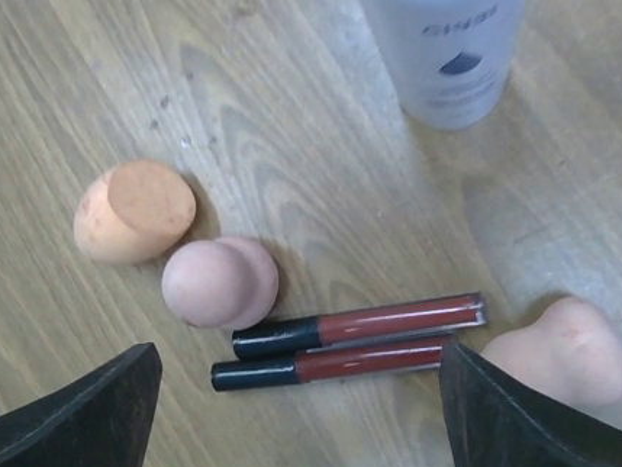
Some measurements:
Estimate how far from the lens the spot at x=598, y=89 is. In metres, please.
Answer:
0.217 m
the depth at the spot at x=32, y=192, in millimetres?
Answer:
281 mm
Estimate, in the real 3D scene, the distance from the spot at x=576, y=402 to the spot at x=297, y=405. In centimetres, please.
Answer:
11.2 cm
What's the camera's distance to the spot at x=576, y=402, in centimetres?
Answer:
18.7 cm
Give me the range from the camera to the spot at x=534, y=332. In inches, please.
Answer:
7.7 in
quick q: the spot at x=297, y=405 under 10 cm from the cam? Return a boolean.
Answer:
false
